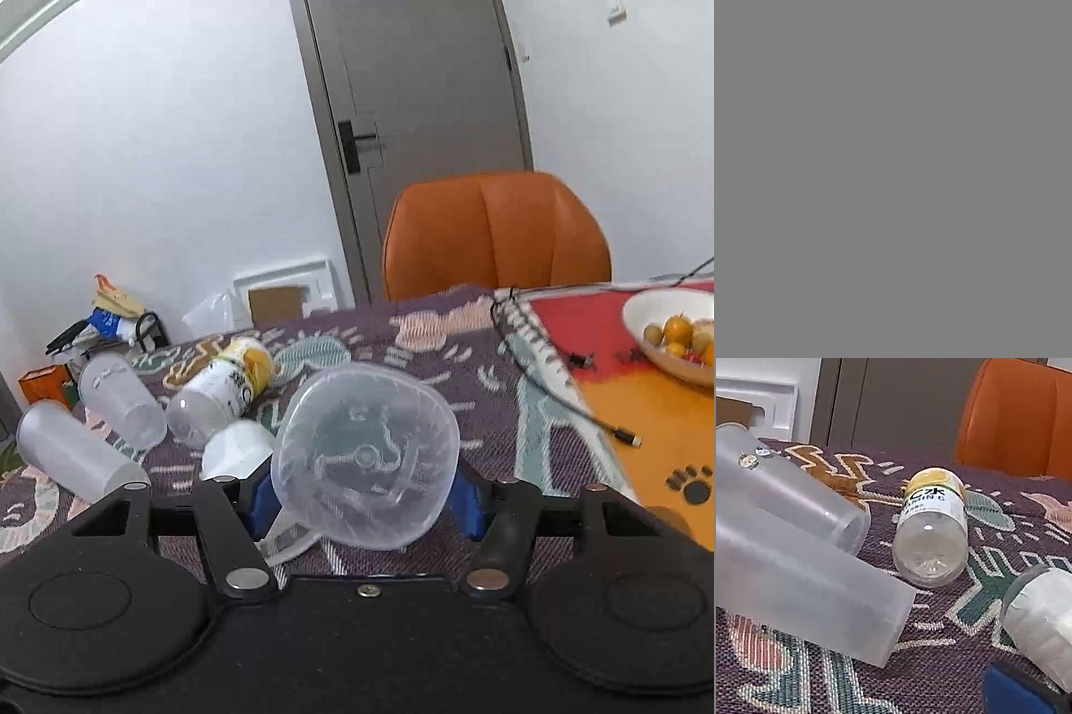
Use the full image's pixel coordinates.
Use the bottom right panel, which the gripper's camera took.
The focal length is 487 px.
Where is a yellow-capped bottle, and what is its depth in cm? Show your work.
Pixel: (929, 527)
Edges: (895, 527), (967, 527)
Apparent size = 967 - 895 = 72 px
Real size ~ 5.7 cm
Depth = focal length * real size / apparent size = 487 * 5.7 / 72 = 38.6 cm
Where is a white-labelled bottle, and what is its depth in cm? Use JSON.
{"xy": [1069, 628], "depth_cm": 27.1}
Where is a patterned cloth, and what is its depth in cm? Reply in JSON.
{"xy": [765, 713], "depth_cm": 25.9}
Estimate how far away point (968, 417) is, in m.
0.798
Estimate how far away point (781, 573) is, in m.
0.293
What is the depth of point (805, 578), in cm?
29.2
